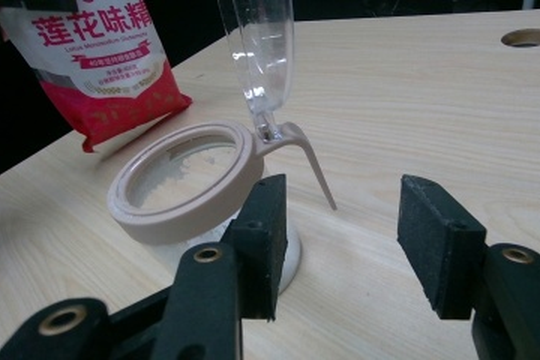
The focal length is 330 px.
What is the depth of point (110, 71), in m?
0.348
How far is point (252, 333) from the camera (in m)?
0.189
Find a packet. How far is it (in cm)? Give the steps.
Pixel: (87, 44)
Opposite edges: (39, 79), (153, 24)
Apparent size = √((153 − 39)² + (79 − 24)²) = 127 px
Physical size ≈ 12.9 cm
Distance = focal length × physical size ÷ apparent size = 330 × 12.9 ÷ 127 = 33.5 cm
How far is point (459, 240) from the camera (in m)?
0.071
